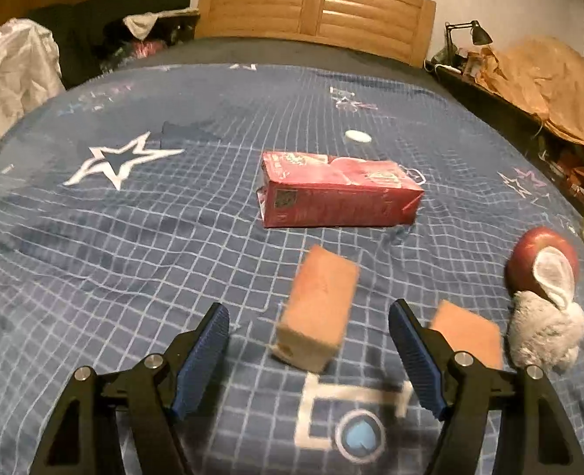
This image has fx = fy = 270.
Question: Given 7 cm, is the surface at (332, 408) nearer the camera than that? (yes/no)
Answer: No.

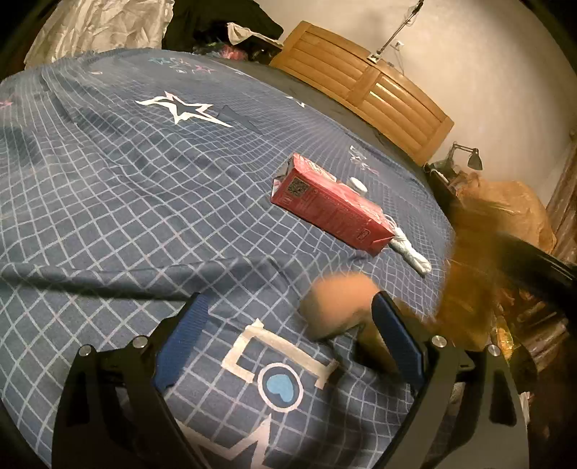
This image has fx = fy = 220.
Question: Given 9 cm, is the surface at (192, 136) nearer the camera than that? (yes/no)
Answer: No.

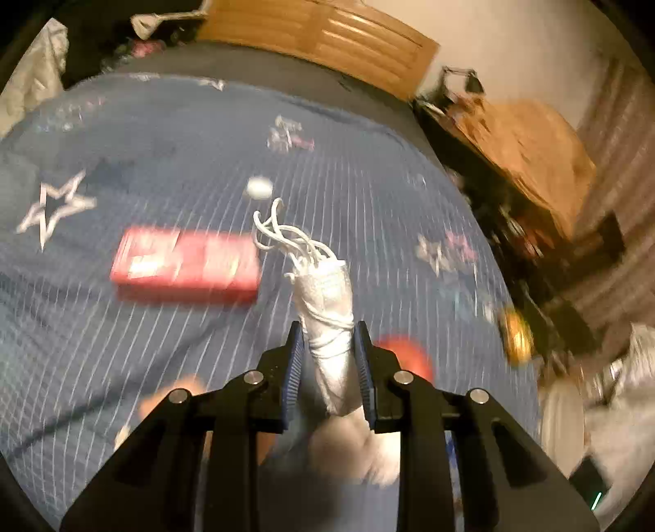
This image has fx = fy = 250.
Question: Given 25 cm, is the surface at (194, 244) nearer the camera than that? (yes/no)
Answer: Yes.

